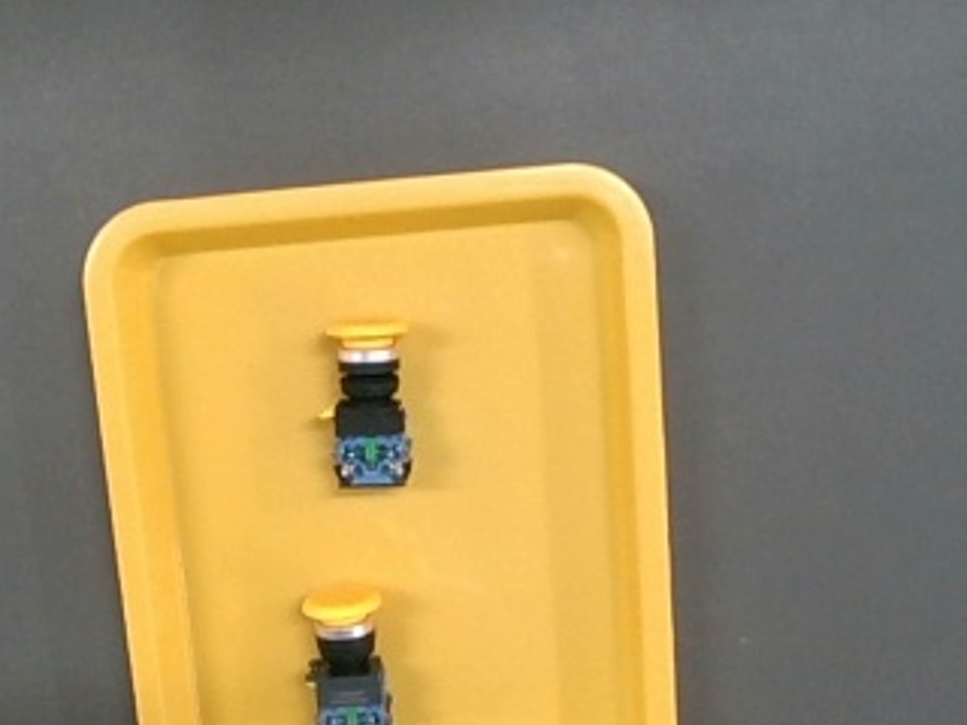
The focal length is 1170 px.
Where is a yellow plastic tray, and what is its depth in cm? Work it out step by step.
Pixel: (158, 672)
Edge pixels: (114, 540), (669, 503)
Span in pixels = √((669 - 114)² + (540 - 503)²) = 556 px
Physical span ≈ 26.8 cm
Distance from the camera = focal length × physical span / span in pixels = 1170 × 26.8 / 556 = 56.4 cm
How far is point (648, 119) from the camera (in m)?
0.549
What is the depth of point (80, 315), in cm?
58.4
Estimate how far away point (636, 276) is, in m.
0.537
